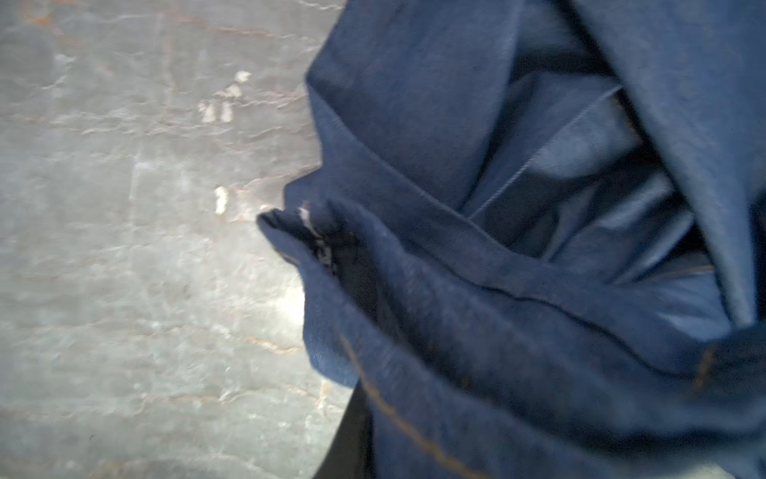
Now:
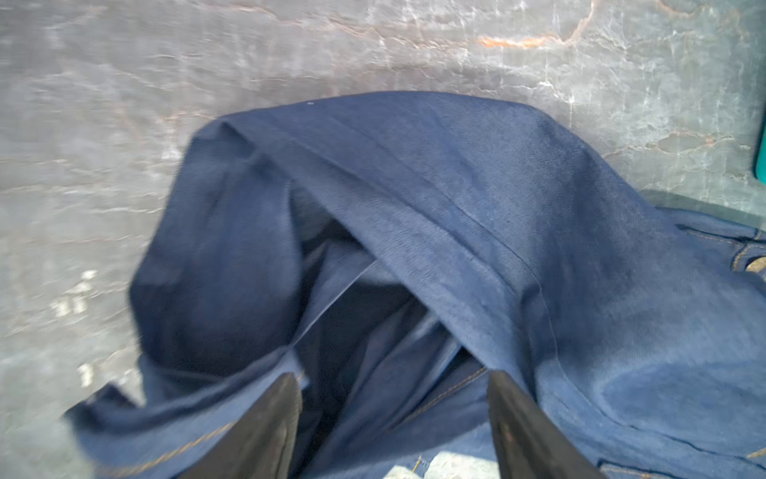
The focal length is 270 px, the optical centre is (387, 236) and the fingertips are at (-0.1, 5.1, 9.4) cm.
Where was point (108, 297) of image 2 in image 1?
[257, 110]
